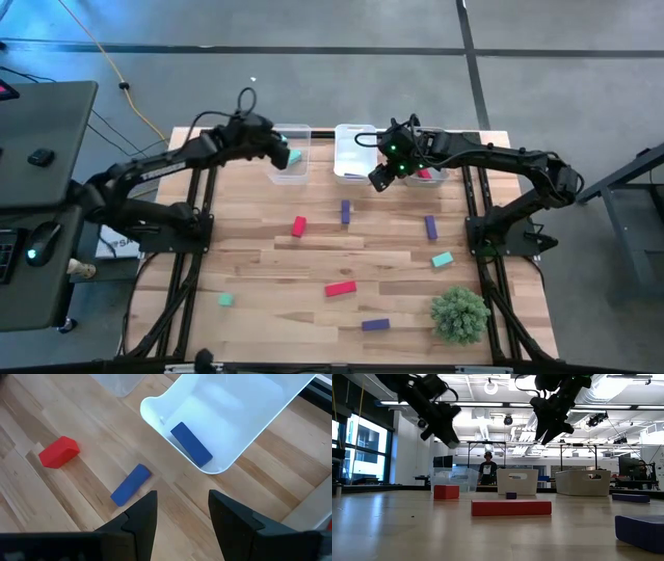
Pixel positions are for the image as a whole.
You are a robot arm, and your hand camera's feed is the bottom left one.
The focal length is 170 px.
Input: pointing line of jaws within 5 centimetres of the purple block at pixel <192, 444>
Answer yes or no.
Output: yes
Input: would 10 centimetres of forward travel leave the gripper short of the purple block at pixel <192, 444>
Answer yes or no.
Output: yes
